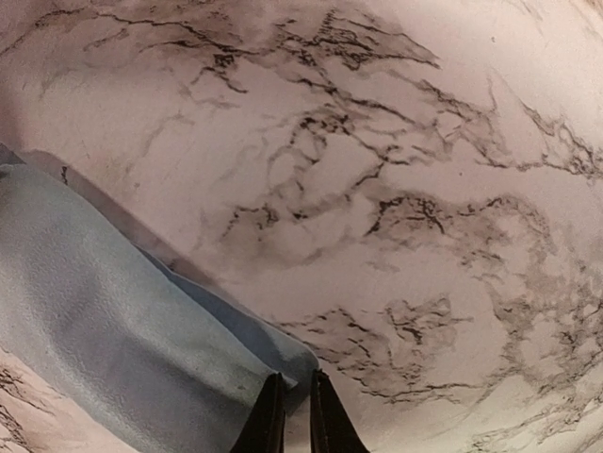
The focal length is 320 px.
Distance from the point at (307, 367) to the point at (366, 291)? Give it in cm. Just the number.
3.0
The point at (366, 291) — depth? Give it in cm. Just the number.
9.5
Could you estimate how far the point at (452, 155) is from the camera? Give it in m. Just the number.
0.094
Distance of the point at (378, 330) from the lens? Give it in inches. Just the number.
3.8
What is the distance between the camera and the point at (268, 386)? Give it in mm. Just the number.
83
